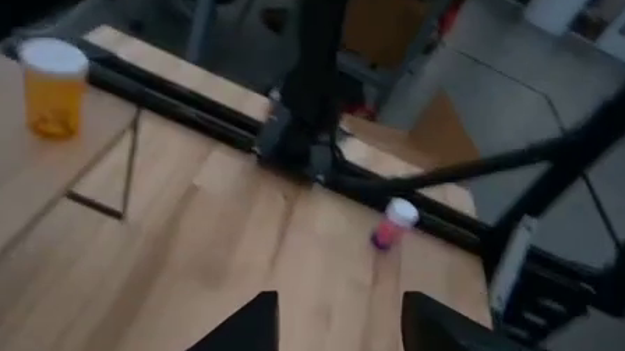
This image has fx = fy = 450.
Next target the white cap at x=48, y=56: what gripper-frame move gets the fingertips there?
(a) 0.207 meters to the left / 0.068 meters down / 0.272 meters forward
(b) 0.207 meters to the right / 0.068 meters up / 0.272 meters forward
(c) 0.207 meters to the left / 0.068 meters up / 0.272 meters forward
(d) 0.207 meters to the right / 0.068 meters down / 0.272 meters forward
=> (c) 0.207 meters to the left / 0.068 meters up / 0.272 meters forward
